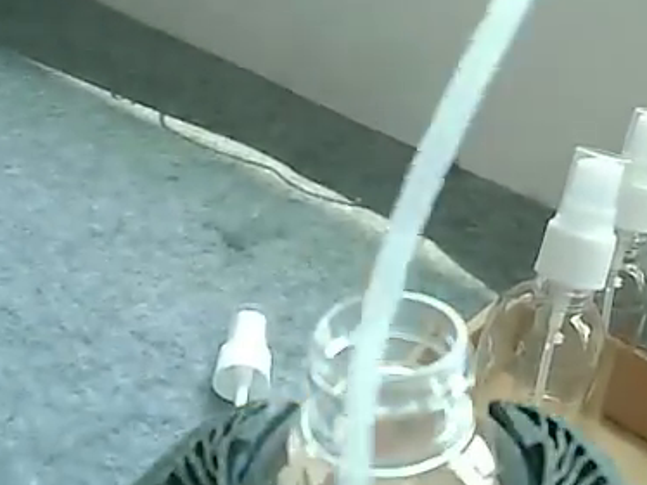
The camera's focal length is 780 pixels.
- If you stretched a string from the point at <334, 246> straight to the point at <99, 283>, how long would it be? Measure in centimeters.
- My estimate is 12.1 cm.
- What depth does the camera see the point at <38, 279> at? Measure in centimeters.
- It's 38.0 cm away.
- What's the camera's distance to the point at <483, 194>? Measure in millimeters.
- Somewhere near 498 mm.
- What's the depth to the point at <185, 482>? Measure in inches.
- It's 3.9 in away.
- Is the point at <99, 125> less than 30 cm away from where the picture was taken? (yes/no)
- no
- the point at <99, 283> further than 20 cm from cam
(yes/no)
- yes
